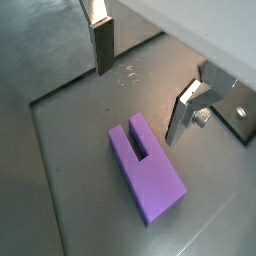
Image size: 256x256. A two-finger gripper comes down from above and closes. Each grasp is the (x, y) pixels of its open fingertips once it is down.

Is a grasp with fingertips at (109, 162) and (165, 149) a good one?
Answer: Yes

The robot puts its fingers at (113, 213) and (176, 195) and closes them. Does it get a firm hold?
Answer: No

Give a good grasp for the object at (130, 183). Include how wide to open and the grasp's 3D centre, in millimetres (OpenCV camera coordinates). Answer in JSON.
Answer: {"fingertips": [[117, 184], [166, 149]], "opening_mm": 75, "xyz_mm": [24, 37, 206]}

